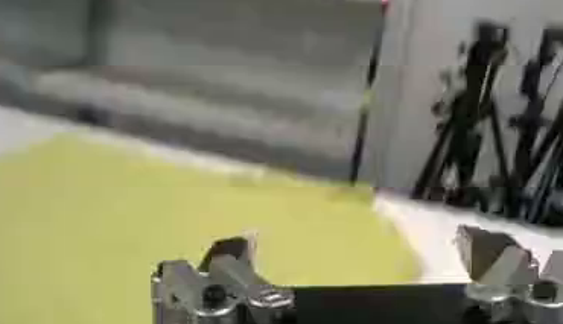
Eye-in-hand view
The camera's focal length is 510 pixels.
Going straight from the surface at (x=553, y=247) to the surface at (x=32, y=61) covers 1.39 m.
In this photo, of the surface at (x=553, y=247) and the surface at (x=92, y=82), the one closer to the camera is the surface at (x=553, y=247).
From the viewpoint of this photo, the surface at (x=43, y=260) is 0.45 m away.
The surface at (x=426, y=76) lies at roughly 1.53 m from the camera.
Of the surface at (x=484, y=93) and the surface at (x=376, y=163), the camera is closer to the surface at (x=484, y=93).
